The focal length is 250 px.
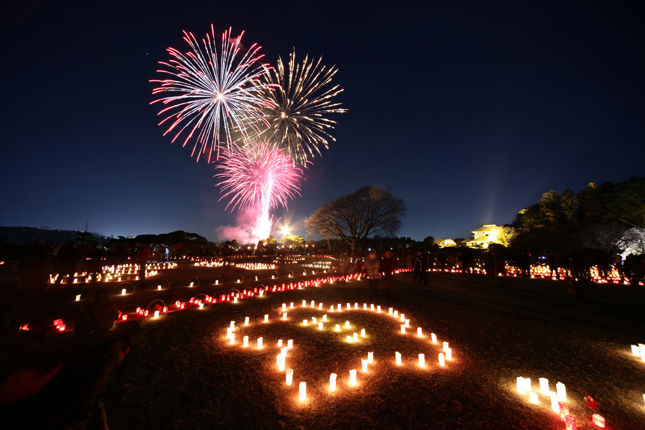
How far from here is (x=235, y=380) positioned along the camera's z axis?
15.4 ft

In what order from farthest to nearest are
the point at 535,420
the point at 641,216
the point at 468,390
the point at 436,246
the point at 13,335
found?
1. the point at 436,246
2. the point at 641,216
3. the point at 468,390
4. the point at 535,420
5. the point at 13,335

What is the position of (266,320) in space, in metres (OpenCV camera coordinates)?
(-1.79, 3.39, 8.09)

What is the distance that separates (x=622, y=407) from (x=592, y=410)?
56 centimetres

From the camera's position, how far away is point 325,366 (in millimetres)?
5258

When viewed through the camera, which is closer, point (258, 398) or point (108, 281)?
point (258, 398)

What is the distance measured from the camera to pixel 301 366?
5.24 metres

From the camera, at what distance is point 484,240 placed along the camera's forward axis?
220 ft

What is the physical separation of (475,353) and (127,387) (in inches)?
282

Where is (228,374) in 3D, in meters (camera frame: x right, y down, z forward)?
(-1.85, 3.13, 4.93)

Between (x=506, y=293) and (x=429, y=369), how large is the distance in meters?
10.9

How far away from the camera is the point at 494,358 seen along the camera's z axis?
5.68 metres

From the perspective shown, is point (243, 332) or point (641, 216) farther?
point (641, 216)

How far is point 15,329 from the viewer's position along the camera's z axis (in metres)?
5.20

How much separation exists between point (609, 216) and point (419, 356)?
42305 mm

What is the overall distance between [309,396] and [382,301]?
719 centimetres

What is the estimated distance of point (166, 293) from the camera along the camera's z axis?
1132cm

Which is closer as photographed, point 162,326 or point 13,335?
point 13,335

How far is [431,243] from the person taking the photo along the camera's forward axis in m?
60.3

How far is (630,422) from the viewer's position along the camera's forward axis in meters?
3.69

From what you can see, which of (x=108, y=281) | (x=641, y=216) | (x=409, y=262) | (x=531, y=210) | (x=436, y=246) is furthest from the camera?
(x=436, y=246)

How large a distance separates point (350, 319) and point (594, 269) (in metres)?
24.5

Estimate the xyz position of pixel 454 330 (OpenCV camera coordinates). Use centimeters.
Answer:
(392, 343, 743)
